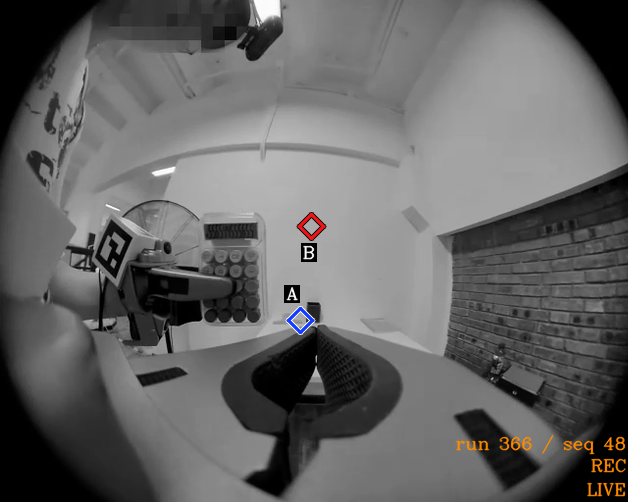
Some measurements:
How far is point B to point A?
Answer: approx. 68.1 cm
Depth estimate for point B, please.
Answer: approx. 112.0 cm
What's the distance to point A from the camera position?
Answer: approx. 95.8 cm
